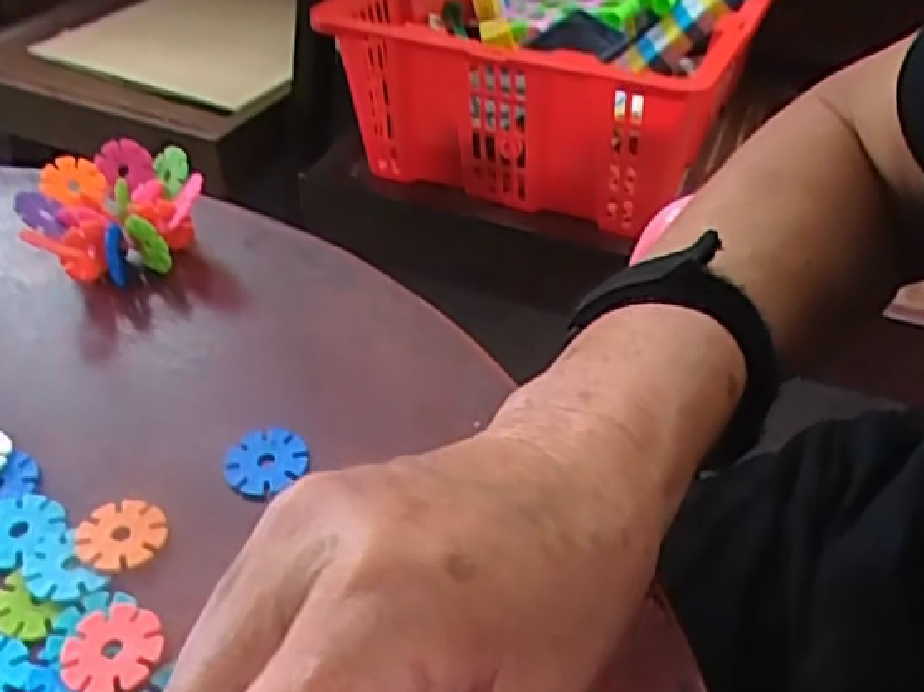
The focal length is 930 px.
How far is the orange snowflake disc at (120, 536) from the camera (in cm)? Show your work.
Edges: (73, 536), (168, 536)
Actual size ≈ 3.4 cm
Size in the image = 168 - 73 = 95 px
Distance from the camera = focal length × actual size / size in the image = 930 × 3.4 / 95 = 33.3 cm
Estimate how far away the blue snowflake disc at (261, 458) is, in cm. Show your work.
Edges: (222, 462), (309, 462)
Actual size ≈ 3.4 cm
Size in the image = 309 - 222 = 87 px
Distance from the camera = focal length × actual size / size in the image = 930 × 3.4 / 87 = 36.3 cm
